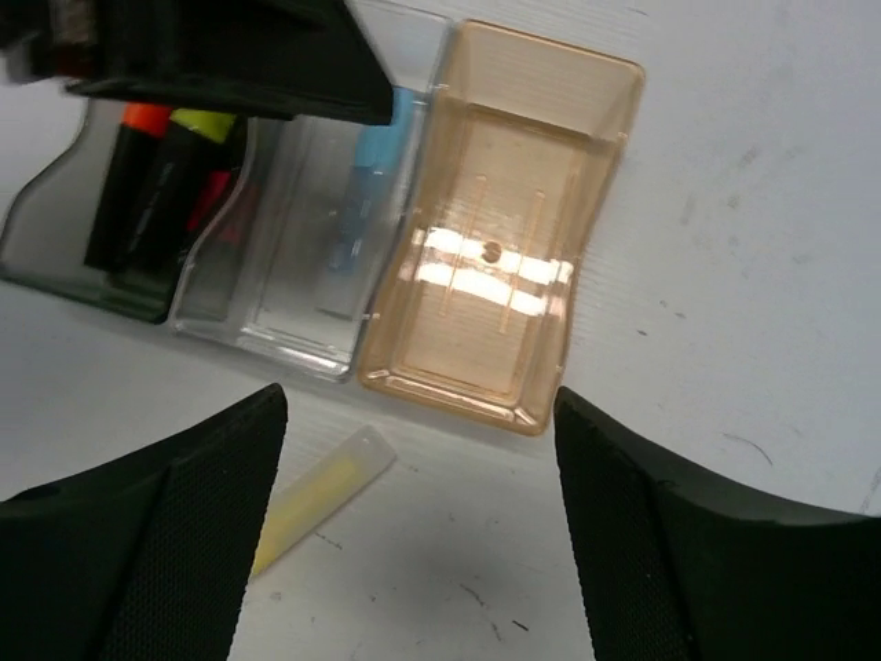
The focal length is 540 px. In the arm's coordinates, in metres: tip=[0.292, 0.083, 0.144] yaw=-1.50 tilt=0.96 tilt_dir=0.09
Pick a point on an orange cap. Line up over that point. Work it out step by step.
Orange cap: at (147, 117)
Spot straight below the gripper: (436, 388)
Gap right in the picture ≈ -0.143 m
Gap up in the picture ≈ 0.132 m
Picture right, in the arm's axes = (cos(yaw), sin(yaw)) = (cos(-1.50), sin(-1.50)) = (0.071, -0.997)
Picture up, in the arm's axes = (-sin(yaw), cos(yaw)) = (0.997, 0.071)
Move = gap right · picture right + gap up · picture up = -0.143 · (0.071, -0.997) + 0.132 · (0.997, 0.071) = (0.121, 0.152) m
Target = tip + move = (0.292, 0.083) + (0.121, 0.152) = (0.413, 0.235) m
Length of the move = √(0.121² + 0.152²) = 0.194 m
Lined up before the move (within 0.02 m)? 0.194 ≥ 0.02, so no
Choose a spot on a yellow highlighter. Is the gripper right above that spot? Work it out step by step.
Yellow highlighter: at (300, 508)
Spot straight below the gripper: (436, 388)
Gap right in the picture ≈ -0.070 m
Gap up in the picture ≈ -0.062 m
Picture right, in the arm's axes = (cos(yaw), sin(yaw)) = (cos(-1.50), sin(-1.50)) = (0.071, -0.997)
Picture up, in the arm's axes = (-sin(yaw), cos(yaw)) = (0.997, 0.071)
Move = gap right · picture right + gap up · picture up = -0.070 · (0.071, -0.997) + (-0.062) · (0.997, 0.071) = (-0.067, 0.065) m
Target = tip + move = (0.292, 0.083) + (-0.067, 0.065) = (0.225, 0.148) m
Length of the move = √((-0.067)² + 0.065²) = 0.093 m
Lined up (within 0.02 m)? 0.093 ≥ 0.02, so no
